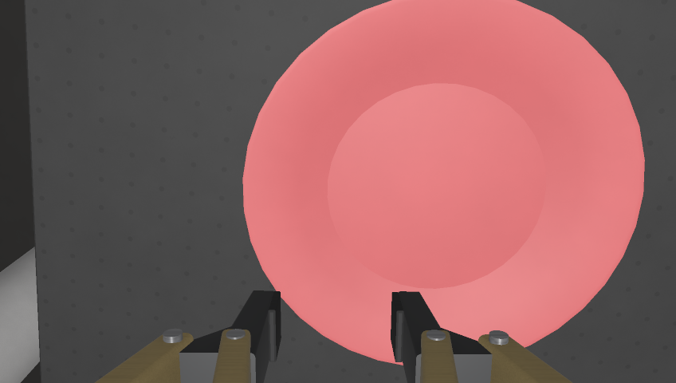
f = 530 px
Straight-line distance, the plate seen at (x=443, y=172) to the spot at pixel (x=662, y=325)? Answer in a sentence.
Measured in 3D, the distance from the plate seen at (x=443, y=172) to the spot at pixel (x=662, y=325) is 20.0cm.
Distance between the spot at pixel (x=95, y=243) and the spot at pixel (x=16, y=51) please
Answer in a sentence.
The distance separating the spot at pixel (x=95, y=243) and the spot at pixel (x=16, y=51) is roughly 95.0cm.
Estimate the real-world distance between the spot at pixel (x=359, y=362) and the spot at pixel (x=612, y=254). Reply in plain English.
Straight-line distance, the spot at pixel (x=359, y=362) to the spot at pixel (x=612, y=254): 19.4cm.
